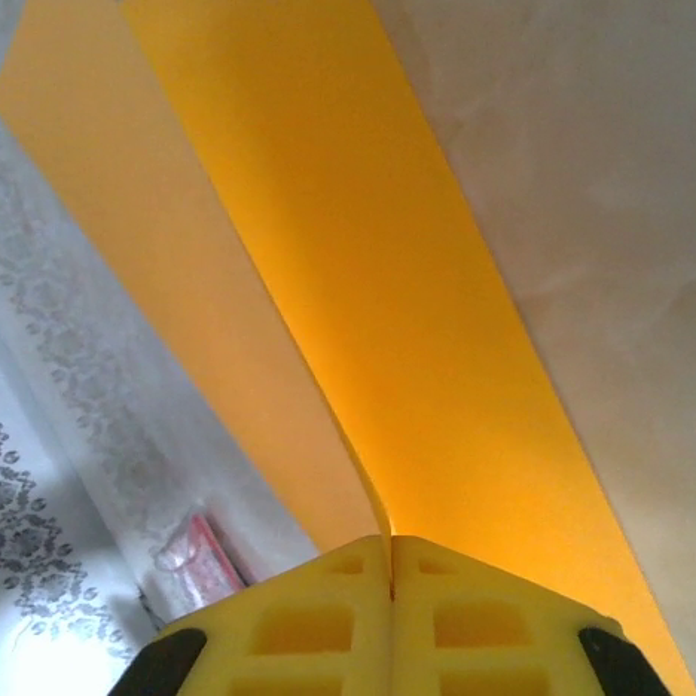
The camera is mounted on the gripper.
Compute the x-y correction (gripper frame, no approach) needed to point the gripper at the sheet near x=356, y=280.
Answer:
left by 0.6 cm and up by 3.2 cm
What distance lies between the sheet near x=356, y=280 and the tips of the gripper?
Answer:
approximately 5.6 cm
